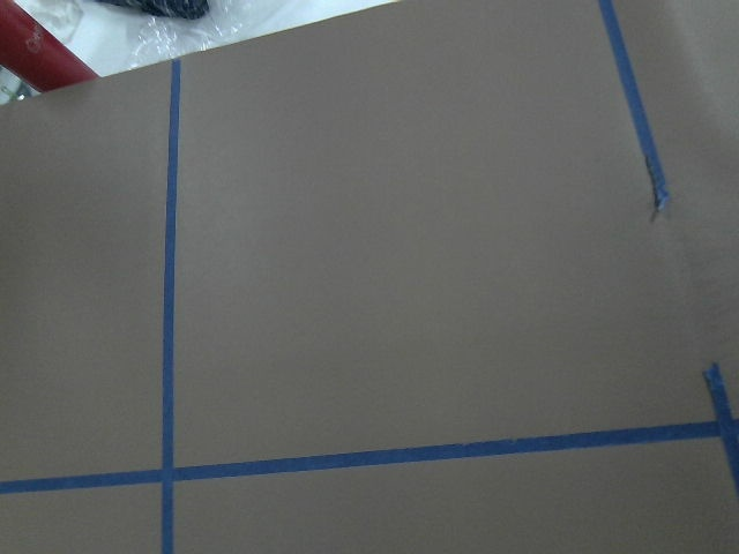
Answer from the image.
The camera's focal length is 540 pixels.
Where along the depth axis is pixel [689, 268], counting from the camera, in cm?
About 37.2 cm.
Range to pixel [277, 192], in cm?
About 46.9 cm from the camera.
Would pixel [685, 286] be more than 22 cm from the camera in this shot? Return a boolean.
True
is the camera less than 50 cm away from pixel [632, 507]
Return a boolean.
True
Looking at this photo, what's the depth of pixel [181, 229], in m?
It's about 0.483 m away.
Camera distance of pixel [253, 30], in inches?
Pixel [253, 30] sits about 25.6 in away.
